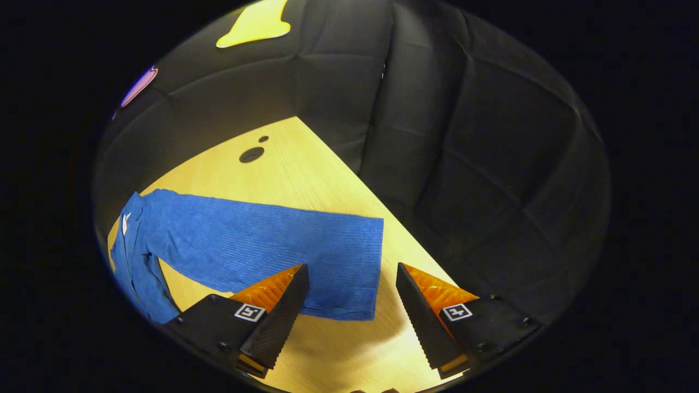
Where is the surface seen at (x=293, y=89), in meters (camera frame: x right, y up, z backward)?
(-0.149, 0.332, -0.351)

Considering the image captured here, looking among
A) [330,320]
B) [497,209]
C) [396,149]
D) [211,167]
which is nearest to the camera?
[330,320]

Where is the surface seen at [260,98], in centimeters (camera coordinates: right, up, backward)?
(-22.5, 29.2, -32.1)

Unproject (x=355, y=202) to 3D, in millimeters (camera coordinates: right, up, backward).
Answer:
(6, -2, -213)

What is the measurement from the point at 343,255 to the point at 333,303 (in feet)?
0.186

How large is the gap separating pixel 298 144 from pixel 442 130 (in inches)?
16.75

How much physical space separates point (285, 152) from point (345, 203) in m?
0.172

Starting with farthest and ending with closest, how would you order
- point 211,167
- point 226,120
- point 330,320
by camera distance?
point 226,120, point 211,167, point 330,320

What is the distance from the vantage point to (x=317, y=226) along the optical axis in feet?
0.621

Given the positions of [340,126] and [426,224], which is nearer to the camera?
[340,126]

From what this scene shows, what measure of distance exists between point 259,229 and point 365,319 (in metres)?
0.161

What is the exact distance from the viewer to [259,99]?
319 mm

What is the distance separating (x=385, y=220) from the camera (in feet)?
0.639

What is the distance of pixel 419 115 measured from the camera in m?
0.456

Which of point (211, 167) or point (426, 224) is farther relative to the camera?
point (426, 224)

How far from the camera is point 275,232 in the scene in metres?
0.184

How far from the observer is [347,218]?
196mm

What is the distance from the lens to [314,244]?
0.175 m

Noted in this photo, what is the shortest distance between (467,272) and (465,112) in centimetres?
63.0

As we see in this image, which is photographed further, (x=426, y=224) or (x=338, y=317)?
(x=426, y=224)

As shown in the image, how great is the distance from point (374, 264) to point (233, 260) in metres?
0.158

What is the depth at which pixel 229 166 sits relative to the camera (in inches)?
10.72

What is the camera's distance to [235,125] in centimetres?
34.0
